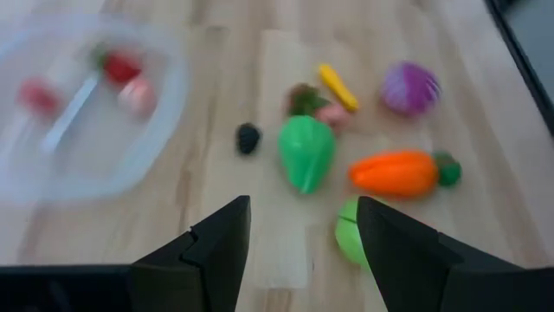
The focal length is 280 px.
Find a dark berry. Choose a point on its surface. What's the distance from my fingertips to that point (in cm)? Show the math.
Where the fingertips would meet: pixel (305, 208), depth: about 11.0 cm
Dark berry: pixel (248, 138), depth: about 24.6 cm
Ahead = object depth - fingertip depth = 24.6 - 11.0 = 13.6 cm
Right of the fingertips: about -3.7 cm
Down from the fingertips: about -3.7 cm
Total distance = sqrt(ahead^2 + right^2 + down^2) = sqrt(13.6^2 + (-3.7)^2 + (-3.7)^2) = 14.6 cm
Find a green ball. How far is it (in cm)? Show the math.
Location: (351, 243)
Edges: (344, 205), (354, 263)
Size in pixels = sqrt((354 - 344)^2 + (263 - 205)^2) = 59 px
True size: about 4.4 cm
Depth = focal length * true size / size in pixels = 280 * 4.4 / 59 = 20.9 cm
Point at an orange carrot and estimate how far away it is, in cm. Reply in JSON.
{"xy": [402, 173], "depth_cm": 22.5}
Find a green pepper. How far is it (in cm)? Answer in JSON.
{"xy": [306, 152], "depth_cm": 22.1}
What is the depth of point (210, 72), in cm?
29.6
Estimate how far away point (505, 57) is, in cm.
34.6
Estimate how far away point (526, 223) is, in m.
0.250
